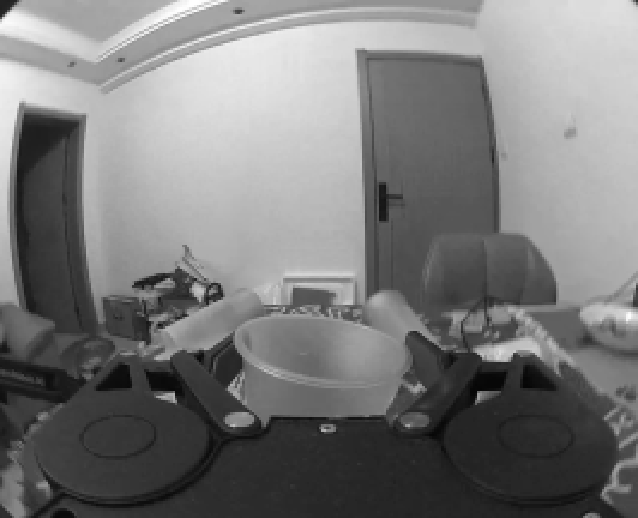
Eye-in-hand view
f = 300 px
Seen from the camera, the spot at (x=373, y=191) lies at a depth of 6 ft.
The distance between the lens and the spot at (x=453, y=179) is 6 ft.
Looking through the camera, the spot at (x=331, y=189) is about 6 ft away.
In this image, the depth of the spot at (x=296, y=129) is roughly 6 ft.
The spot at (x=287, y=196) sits 6 ft from the camera.
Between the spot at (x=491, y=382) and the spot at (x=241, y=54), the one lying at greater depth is the spot at (x=241, y=54).
